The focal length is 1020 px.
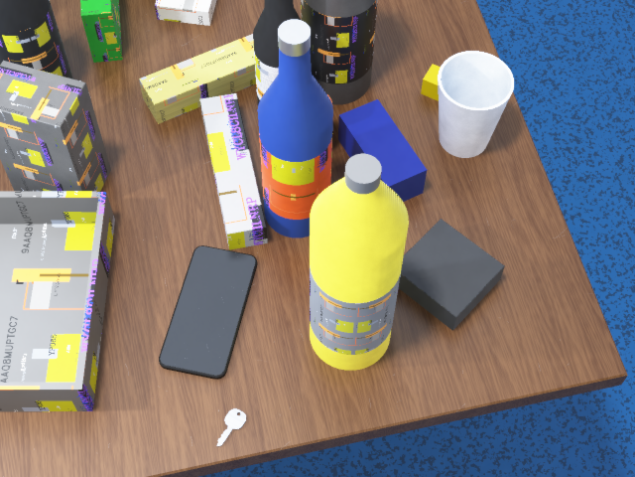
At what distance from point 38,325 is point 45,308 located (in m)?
0.02

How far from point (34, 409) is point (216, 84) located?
0.44 metres

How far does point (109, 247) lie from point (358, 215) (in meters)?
0.39

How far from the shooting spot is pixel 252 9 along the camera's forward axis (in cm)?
134.3

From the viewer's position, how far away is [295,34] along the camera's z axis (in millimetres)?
923

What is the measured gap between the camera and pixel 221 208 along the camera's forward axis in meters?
1.15

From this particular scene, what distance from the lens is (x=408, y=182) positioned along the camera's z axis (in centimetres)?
115.7

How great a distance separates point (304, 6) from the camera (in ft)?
3.78

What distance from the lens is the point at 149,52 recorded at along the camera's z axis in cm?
130.3

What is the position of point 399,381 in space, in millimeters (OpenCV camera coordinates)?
(87, 151, 1074)

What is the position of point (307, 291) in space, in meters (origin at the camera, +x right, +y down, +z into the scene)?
(-0.011, 0.059, 1.128)

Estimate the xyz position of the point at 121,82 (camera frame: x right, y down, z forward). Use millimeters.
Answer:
(-244, -194, 1277)

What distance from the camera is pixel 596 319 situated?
111.3 cm

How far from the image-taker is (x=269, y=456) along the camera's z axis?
1.04 m

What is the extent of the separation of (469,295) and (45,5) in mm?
561

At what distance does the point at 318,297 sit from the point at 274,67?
30.4cm

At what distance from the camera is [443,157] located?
1223 millimetres
